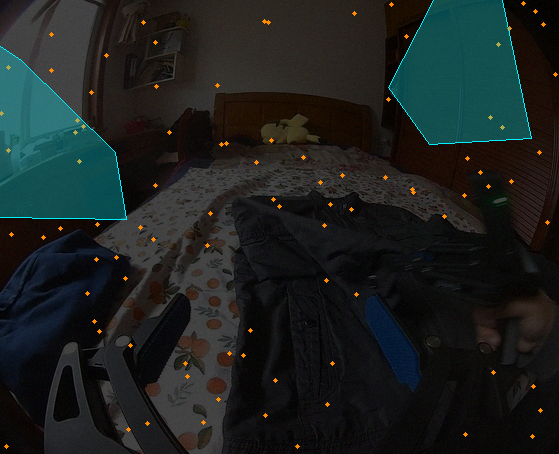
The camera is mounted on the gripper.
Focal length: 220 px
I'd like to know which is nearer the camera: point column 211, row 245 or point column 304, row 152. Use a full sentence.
In the depth comparison of point column 211, row 245 and point column 304, row 152, the closer one is point column 211, row 245.

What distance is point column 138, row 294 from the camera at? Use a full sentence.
The scene depth at point column 138, row 294 is 26 cm.

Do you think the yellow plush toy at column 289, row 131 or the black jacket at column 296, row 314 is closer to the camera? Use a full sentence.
Weighing the yellow plush toy at column 289, row 131 against the black jacket at column 296, row 314 for camera distance, the nearer is the black jacket.

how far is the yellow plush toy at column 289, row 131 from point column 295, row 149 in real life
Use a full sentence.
The yellow plush toy at column 289, row 131 lies at a distance from point column 295, row 149 of about 20 cm.

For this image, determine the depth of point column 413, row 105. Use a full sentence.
The distance from the camera to point column 413, row 105 is 121 cm.

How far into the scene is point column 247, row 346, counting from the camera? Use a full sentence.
Point column 247, row 346 appears at a camera distance of 21 cm.

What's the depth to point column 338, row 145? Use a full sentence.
The distance from the camera to point column 338, row 145 is 171 cm.

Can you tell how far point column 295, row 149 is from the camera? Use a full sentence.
The distance between the camera and point column 295, row 149 comes out to 152 cm.

